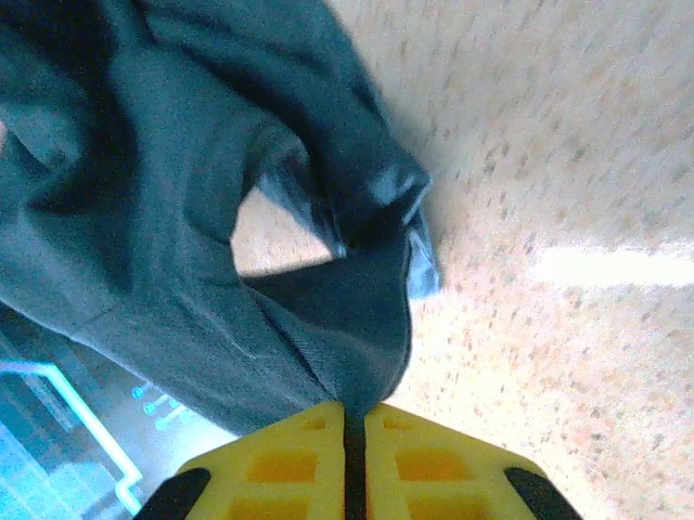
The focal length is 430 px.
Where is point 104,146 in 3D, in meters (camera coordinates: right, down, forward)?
(-0.105, -0.051, 0.181)

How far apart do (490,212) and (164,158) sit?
0.427 feet

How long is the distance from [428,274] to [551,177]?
0.255 feet

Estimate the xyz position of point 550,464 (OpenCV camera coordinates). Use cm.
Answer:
(10.6, 10.5, 22.0)

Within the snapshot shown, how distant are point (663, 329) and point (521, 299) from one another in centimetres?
5.0

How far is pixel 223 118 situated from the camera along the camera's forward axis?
166mm

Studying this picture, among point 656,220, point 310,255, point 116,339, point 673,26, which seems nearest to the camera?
point 673,26

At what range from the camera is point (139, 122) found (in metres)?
0.18

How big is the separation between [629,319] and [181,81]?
0.645 ft

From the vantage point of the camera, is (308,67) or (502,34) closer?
(502,34)

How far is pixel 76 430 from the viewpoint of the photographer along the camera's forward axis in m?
0.68

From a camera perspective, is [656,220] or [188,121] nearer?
[656,220]

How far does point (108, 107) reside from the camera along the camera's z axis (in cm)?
18.9

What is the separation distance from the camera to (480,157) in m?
0.15

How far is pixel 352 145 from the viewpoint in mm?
175

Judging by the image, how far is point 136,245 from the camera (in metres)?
0.16

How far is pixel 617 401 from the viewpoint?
16.8 cm
